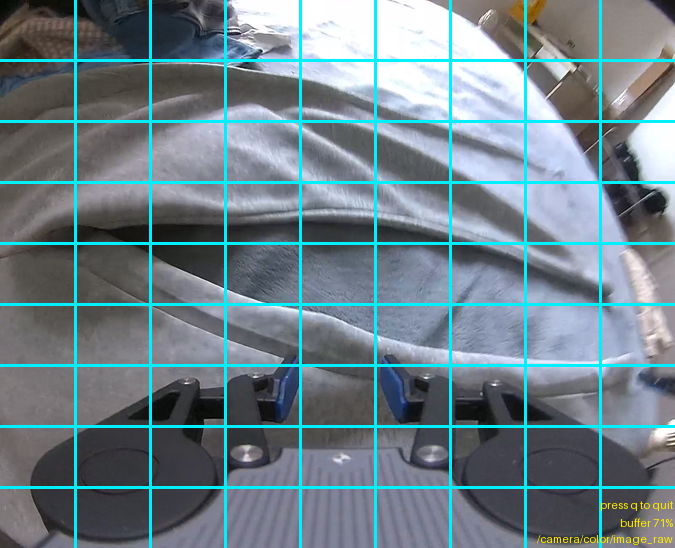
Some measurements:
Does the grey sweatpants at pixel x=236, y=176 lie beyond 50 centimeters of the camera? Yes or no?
No.

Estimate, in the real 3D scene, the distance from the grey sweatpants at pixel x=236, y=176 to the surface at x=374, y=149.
Estimated: 14.0 centimeters.

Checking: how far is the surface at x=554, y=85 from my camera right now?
118.1 centimeters.

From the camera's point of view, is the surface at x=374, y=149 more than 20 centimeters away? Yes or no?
Yes.

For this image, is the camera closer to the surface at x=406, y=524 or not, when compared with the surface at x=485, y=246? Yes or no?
Yes.

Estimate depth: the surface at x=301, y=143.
It's roughly 26.3 centimeters from the lens.

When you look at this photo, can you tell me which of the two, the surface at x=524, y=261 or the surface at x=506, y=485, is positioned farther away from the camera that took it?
The surface at x=524, y=261 is the more distant one.

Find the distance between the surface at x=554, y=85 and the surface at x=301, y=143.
Straight line: 179.5 centimeters.

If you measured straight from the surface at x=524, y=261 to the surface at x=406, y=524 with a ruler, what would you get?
It's about 33.2 centimeters.

